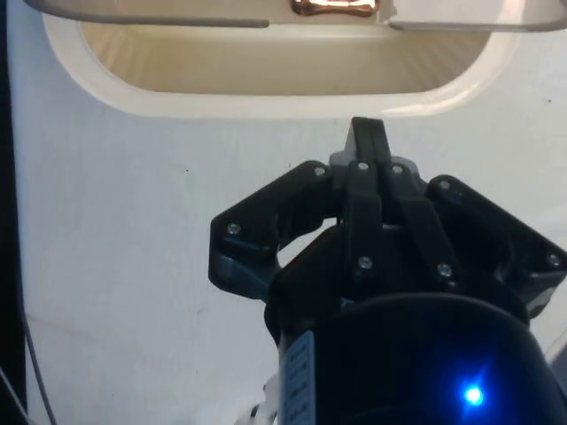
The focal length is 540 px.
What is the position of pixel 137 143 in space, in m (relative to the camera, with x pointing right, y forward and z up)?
(-0.161, 0.589, 0.085)

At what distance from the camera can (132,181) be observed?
61.4cm

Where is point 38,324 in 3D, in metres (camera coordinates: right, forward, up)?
(-0.326, 0.719, -0.136)

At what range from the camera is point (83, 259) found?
668mm

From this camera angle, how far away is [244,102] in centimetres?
42.1

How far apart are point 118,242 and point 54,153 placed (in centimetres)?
13.0

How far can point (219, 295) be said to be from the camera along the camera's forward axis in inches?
28.33

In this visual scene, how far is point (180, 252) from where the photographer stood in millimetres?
675

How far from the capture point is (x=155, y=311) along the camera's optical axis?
0.725 metres

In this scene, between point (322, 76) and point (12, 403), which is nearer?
point (322, 76)

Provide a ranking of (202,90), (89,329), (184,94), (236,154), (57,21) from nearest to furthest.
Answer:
(57,21) < (184,94) < (202,90) < (236,154) < (89,329)

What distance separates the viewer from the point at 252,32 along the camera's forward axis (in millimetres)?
536

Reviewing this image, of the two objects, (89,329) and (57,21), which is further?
(89,329)

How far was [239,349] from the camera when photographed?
2.560ft

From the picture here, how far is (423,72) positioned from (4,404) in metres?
0.734

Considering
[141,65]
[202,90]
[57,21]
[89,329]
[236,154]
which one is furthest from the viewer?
[89,329]

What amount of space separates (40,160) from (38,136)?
28 millimetres

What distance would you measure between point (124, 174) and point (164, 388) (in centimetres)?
36.3

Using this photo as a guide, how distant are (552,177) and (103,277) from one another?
57.1 centimetres

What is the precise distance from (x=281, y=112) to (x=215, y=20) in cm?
15.5

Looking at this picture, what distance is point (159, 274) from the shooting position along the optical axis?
691 millimetres

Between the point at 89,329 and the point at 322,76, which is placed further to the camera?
the point at 89,329

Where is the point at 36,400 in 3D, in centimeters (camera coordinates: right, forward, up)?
(-36.5, 79.8, -26.3)
